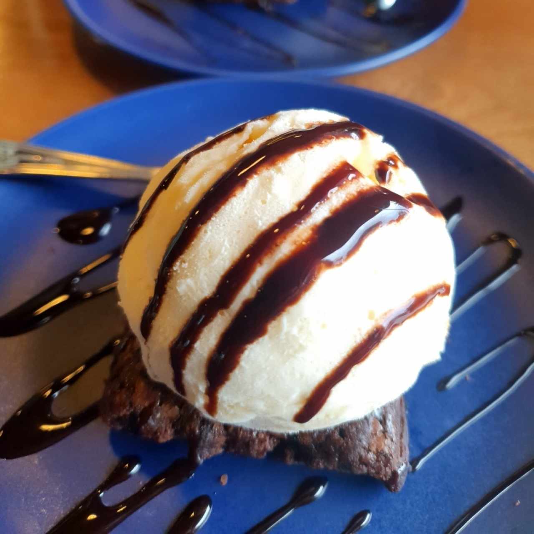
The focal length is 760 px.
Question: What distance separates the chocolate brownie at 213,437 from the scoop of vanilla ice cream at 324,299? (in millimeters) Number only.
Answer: 45

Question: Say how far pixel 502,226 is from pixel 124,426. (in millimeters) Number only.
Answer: 112

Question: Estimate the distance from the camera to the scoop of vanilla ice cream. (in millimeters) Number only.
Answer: 144

